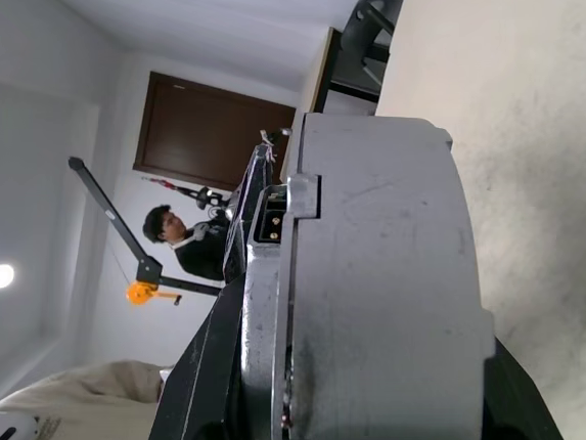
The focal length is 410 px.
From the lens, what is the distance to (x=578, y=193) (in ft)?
0.623

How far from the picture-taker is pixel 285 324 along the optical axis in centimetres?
6.1

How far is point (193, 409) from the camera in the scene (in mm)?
60

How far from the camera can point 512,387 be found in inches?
2.53

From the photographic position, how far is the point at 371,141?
0.253 feet

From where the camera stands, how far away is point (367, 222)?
2.61 inches

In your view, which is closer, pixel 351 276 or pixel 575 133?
pixel 351 276

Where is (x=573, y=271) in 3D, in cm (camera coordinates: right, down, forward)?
(12.5, 2.3, 17.9)

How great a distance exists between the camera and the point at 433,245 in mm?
65

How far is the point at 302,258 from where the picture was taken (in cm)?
6.3

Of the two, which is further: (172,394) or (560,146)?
(560,146)

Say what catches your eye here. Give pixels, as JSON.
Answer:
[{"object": "person", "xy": [177, 238]}, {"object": "dark brown door", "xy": [208, 131]}]

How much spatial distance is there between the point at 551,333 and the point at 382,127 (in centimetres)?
15.9

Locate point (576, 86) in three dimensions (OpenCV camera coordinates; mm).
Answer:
(149, -70, 211)

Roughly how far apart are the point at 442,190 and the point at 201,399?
0.170 ft

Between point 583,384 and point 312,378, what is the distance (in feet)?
0.524
